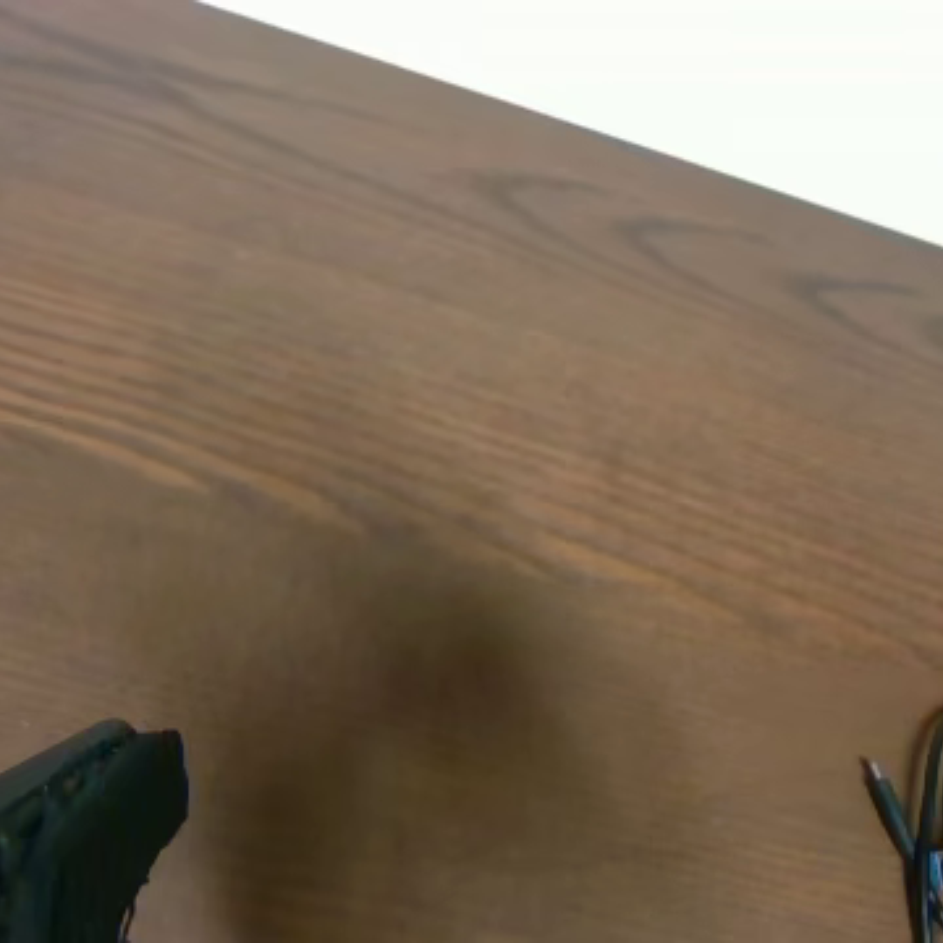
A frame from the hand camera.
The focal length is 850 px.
How far ahead of the fingertips, along the gripper's axis, is the wooden side board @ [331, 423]? No need to be exact.

Depth-wise, along the approach, the wooden side board lies in front of the fingers by 262 mm.

Do we move right or left to line up with the wooden side board?

To line up with the wooden side board, the gripper must shift left.

